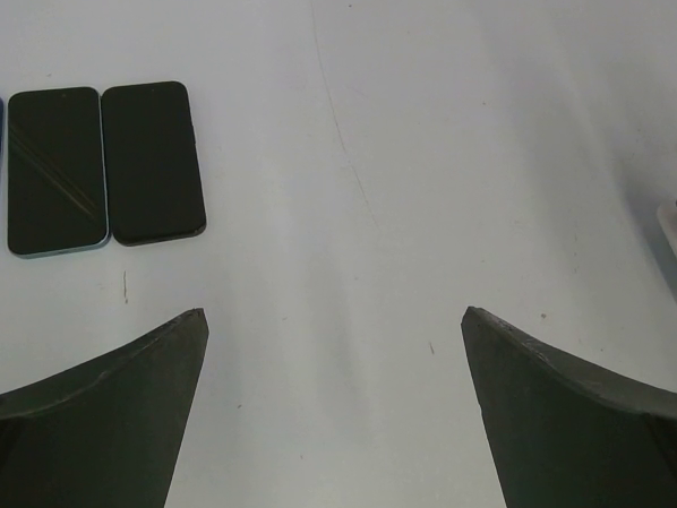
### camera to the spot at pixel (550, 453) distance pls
Maybe 3.5 in.

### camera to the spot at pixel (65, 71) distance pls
Maybe 15.1 in.

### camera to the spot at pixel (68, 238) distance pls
Maybe 13.0 in.

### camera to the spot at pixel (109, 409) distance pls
Maybe 3.4 in.

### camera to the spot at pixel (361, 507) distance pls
Maybe 11.8 in.

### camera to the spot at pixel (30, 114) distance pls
Maybe 14.2 in.

